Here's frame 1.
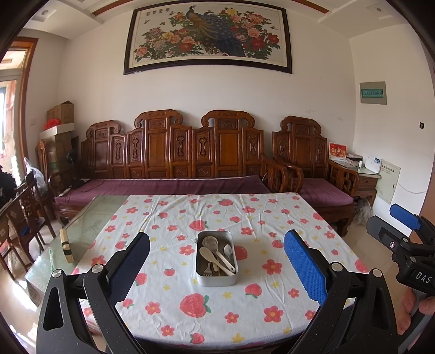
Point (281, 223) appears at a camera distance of 71.2 cm.
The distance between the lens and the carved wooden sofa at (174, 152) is 157.1 cm.
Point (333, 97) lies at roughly 149.0 cm from the camera.
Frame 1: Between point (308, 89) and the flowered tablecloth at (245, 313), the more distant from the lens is point (308, 89).
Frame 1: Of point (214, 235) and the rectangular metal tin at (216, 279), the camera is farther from point (214, 235).
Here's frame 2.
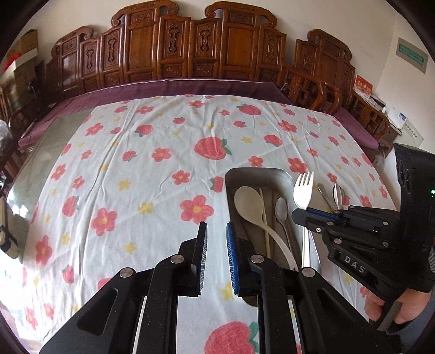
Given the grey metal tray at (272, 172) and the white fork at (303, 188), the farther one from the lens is the grey metal tray.
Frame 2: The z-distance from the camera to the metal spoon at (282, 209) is 27.0 cm.
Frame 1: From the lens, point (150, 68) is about 137.0 cm away.
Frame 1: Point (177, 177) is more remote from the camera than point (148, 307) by 128.1 cm.
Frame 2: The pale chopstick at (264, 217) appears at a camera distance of 27.1 cm.
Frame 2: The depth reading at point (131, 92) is 80.7 cm.
